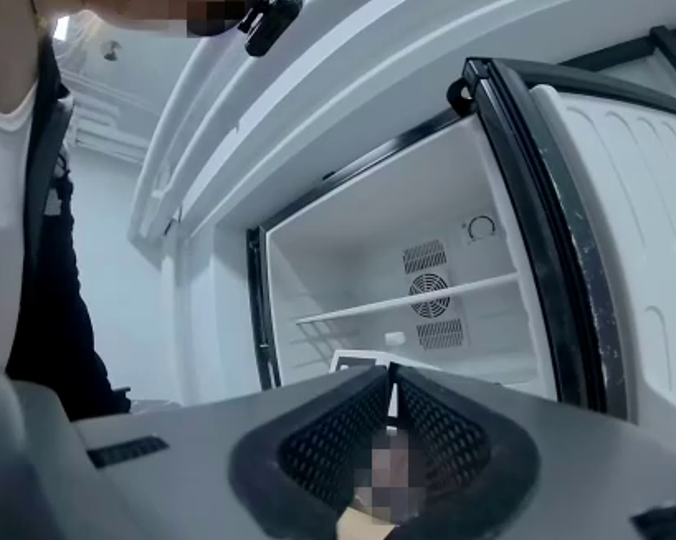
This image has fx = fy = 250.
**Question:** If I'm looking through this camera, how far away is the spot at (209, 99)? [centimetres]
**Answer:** 96.0 cm.

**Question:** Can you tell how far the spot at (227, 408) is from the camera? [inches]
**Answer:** 2.9 in.

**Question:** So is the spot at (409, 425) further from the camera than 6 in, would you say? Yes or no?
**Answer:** No.

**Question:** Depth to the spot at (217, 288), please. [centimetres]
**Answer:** 165.7 cm.

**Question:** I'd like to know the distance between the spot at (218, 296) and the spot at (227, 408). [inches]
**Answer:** 68.9 in.

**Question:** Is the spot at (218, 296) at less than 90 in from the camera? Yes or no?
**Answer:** Yes.

